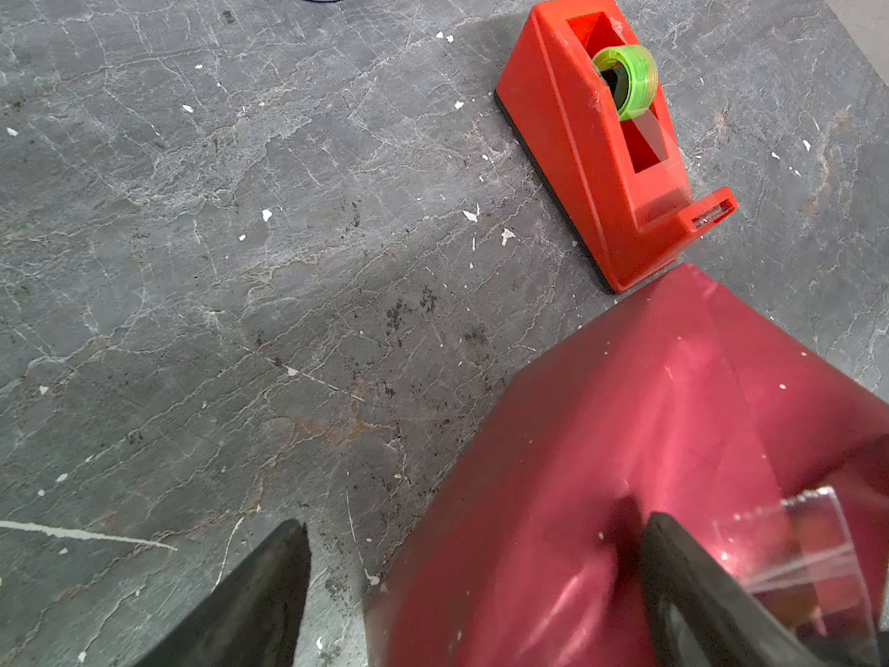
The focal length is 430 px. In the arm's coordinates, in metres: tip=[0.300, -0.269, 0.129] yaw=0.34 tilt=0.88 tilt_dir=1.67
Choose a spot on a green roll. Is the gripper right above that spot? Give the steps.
Green roll: at (628, 80)
Spot straight below the gripper: (465, 547)
Offset right in the image ≈ 0.102 m
Offset up in the image ≈ 0.201 m
Image right, in the arm's axes = (cos(yaw), sin(yaw)) = (cos(0.34), sin(0.34)) = (0.943, 0.333)
Image up, in the arm's axes = (-sin(yaw), cos(yaw)) = (-0.333, 0.943)
Move = offset right × image right + offset up × image up = 0.102 × (0.943, 0.333) + 0.201 × (-0.333, 0.943) = (0.029, 0.224) m
Goal = tip + move = (0.300, -0.269) + (0.029, 0.224) = (0.329, -0.045) m
Distance to move = √(0.029² + 0.224²) = 0.226 m
Lined up (within 0.02 m)? 0.226 ≥ 0.02, so no
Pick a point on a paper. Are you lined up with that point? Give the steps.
Paper: at (661, 415)
Spot straight below the gripper: (465, 547)
Offset right in the image ≈ 0.043 m
Offset up in the image ≈ 0.026 m
Image right, in the arm's axes = (cos(yaw), sin(yaw)) = (cos(0.34), sin(0.34)) = (0.943, 0.333)
Image up, in the arm's axes = (-sin(yaw), cos(yaw)) = (-0.333, 0.943)
Move = offset right × image right + offset up × image up = 0.043 × (0.943, 0.333) + 0.026 × (-0.333, 0.943) = (0.032, 0.039) m
Goal = tip + move = (0.300, -0.269) + (0.032, 0.039) = (0.332, -0.230) m
Distance to move = √(0.032² + 0.039²) = 0.050 m
Lined up (within 0.02 m)? 0.050 ≥ 0.02, so no
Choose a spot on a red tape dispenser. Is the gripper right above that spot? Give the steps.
Red tape dispenser: at (586, 154)
Spot straight below the gripper: (465, 547)
Offset right in the image ≈ 0.090 m
Offset up in the image ≈ 0.175 m
Image right, in the arm's axes = (cos(yaw), sin(yaw)) = (cos(0.34), sin(0.34)) = (0.943, 0.333)
Image up, in the arm's axes = (-sin(yaw), cos(yaw)) = (-0.333, 0.943)
Move = offset right × image right + offset up × image up = 0.090 × (0.943, 0.333) + 0.175 × (-0.333, 0.943) = (0.027, 0.195) m
Goal = tip + move = (0.300, -0.269) + (0.027, 0.195) = (0.327, -0.074) m
Distance to move = √(0.027² + 0.195²) = 0.197 m
Lined up (within 0.02 m)? 0.197 ≥ 0.02, so no
